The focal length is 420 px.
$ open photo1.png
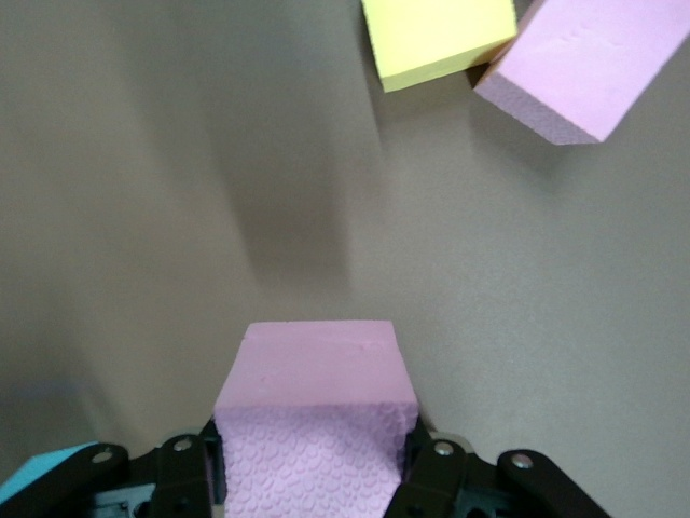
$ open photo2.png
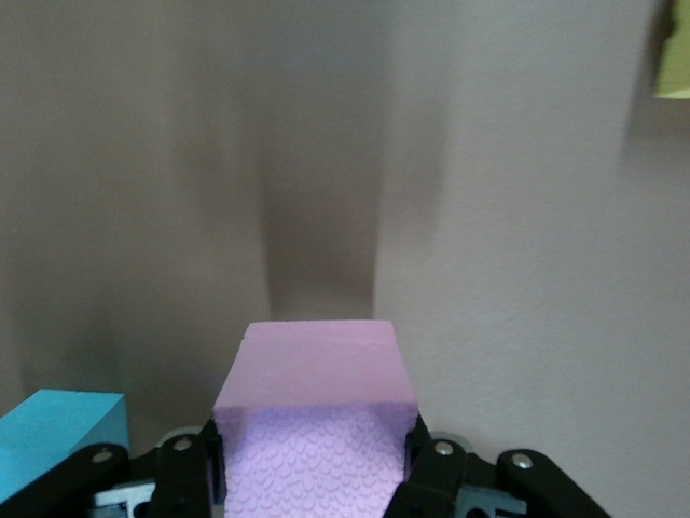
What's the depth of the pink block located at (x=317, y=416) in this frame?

Around 4.7 inches

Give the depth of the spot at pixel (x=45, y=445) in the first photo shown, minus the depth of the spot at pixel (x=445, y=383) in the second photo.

4.0 inches

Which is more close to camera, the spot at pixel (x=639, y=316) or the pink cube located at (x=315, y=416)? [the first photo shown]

The pink cube located at (x=315, y=416)

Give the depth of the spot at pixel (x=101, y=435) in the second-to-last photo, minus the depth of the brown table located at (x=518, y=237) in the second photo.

4.7 inches

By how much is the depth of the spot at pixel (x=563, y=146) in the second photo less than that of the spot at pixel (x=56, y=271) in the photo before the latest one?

3.9 inches

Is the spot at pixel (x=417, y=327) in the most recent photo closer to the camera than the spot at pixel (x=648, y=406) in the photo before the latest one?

Yes

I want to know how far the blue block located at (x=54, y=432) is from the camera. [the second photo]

Around 9.6 inches

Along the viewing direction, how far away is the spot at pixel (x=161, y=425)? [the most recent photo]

Around 11.2 inches

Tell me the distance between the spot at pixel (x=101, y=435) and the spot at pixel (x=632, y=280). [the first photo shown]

Around 16.3 inches

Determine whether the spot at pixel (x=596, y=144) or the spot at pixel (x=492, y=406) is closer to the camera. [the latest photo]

The spot at pixel (x=596, y=144)

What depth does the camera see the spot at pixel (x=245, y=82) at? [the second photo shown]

Around 8.8 inches

